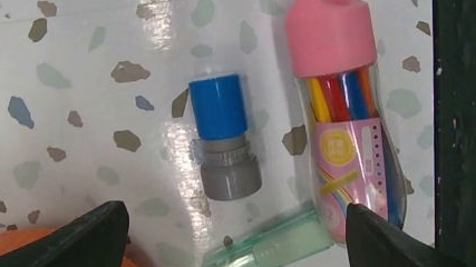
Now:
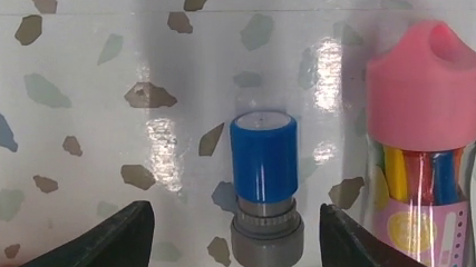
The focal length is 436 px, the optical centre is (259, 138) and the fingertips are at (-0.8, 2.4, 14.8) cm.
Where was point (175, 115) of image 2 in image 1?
[150, 85]
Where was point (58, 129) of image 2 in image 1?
[63, 106]
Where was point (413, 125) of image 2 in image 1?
[317, 54]
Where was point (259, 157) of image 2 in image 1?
[212, 103]
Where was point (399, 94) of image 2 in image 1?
[304, 32]
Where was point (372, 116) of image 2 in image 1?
[291, 57]
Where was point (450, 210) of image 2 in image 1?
[365, 125]
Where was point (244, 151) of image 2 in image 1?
[200, 98]
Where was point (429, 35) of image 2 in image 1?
out of view
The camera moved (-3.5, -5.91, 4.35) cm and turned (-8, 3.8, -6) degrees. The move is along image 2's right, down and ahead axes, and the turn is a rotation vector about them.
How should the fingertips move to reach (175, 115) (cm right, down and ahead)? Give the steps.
Match in image 1: (150, 85)
Lens distortion: small
With the camera's turn undone = (150, 85) rotated by (8, -3.8, 6) degrees = (125, 7)
Shift in y = 7 - 115 = -108 px
Pixels from centre = 7 - 138 = -131 px
Depth = (focal length * move down - pixels from centre * move ahead) / shift = (436 * (-5.91) - (-131) * 4.35) / (-108) = (-2576.76 - (-569.85)) / (-108) = -2006.91 / (-108) = 18.6 cm
Right of the camera = (x - centre x) * depth / focal length = (175 - 259) * 18.6 / 436 = -3.6 cm
Down from the camera = (y - centre y) * depth / focal length = (115 - 138) * 18.6 / 436 = -1.0 cm
Offset = (right, down, depth) - fingertips = (-3.6, -1.0, 18.6) - (-0.8, 2.4, 14.8) = (-2.8, -3.4, 3.8) cm
Between the fingers? no
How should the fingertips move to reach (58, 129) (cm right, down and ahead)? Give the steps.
Match in image 1: (63, 106)
Lens distortion: small
With the camera's turn undone = (63, 106) rotated by (8, -3.8, 6) degrees = (30, 18)
Shift in y = 18 - 129 = -111 px
Pixels from centre = 18 - 138 = -120 px
Depth = (focal length * move down - pixels from centre * move ahead) / shift = (436 * (-5.91) - (-120) * 4.35) / (-111) = (-2576.76 - (-522)) / (-111) = -2054.76 / (-111) = 18.5 cm
Right of the camera = (x - centre x) * depth / focal length = (58 - 259) * 18.5 / 436 = -8.5 cm
Down from the camera = (y - centre y) * depth / focal length = (129 - 138) * 18.5 / 436 = -0.4 cm
Offset = (right, down, depth) - fingertips = (-8.5, -0.4, 18.5) - (-0.8, 2.4, 14.8) = (-7.7, -2.8, 3.7) cm
Between the fingers? no
